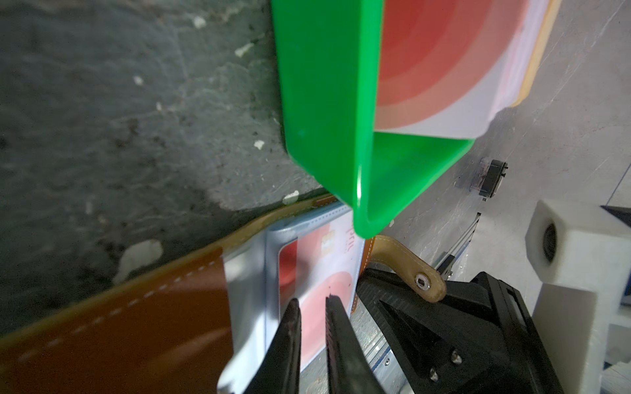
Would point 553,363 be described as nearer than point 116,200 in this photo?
No

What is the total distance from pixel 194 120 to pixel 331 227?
0.067m

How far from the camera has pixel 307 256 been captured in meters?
0.095

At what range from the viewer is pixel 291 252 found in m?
0.087

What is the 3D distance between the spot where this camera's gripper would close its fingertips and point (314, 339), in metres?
0.042

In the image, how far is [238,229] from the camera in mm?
79

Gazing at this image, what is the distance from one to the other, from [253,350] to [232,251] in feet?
0.159

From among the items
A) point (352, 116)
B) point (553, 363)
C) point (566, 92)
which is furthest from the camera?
point (566, 92)

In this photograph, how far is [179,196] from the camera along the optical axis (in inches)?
2.46

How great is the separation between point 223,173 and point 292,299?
53mm

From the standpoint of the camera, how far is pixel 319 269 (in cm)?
10.5

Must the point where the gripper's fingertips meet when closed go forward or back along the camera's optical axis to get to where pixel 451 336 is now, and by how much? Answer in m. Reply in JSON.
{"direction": "forward", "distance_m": 0.028}

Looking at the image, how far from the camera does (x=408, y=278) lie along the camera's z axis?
0.141m

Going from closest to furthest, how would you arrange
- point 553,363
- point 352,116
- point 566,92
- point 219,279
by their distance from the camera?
point 352,116, point 219,279, point 553,363, point 566,92

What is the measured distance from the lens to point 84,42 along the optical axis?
0.042 m

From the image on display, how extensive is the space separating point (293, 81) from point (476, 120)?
0.152ft

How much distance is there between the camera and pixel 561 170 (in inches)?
17.86

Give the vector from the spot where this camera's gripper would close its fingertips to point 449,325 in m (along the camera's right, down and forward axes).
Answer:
(0.076, 0.022, 0.029)

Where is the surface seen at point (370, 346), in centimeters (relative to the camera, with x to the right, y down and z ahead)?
(6.3, 17.0, 25.0)

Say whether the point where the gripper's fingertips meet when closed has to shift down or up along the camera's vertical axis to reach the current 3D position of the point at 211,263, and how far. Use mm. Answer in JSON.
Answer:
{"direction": "up", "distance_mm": 29}

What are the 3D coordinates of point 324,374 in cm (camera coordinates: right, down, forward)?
(0.8, 14.5, 18.1)

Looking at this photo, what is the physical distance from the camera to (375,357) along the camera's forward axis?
0.903 ft

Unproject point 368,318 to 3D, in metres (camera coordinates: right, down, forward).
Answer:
(0.051, 0.119, 0.212)

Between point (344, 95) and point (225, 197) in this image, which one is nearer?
point (344, 95)

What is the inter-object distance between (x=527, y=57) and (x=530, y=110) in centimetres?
56.7

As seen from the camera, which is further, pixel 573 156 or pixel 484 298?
pixel 573 156

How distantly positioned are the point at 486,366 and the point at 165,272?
153mm
